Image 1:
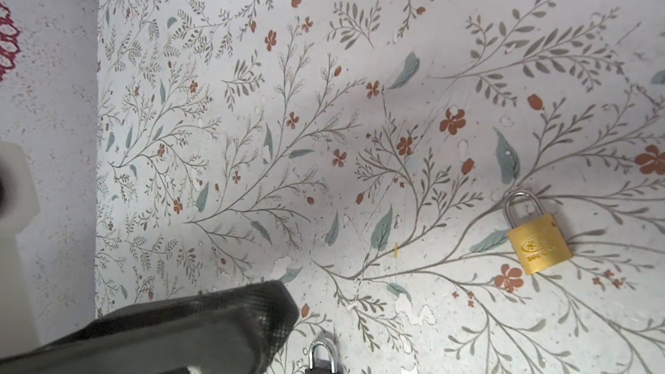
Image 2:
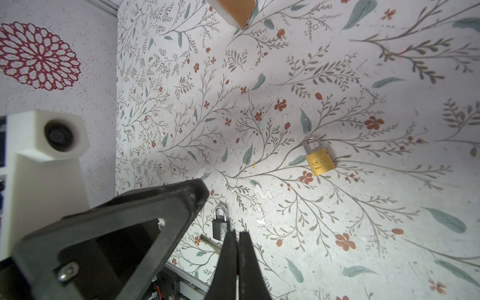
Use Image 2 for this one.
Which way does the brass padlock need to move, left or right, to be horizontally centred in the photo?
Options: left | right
left
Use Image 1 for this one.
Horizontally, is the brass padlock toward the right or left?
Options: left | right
right
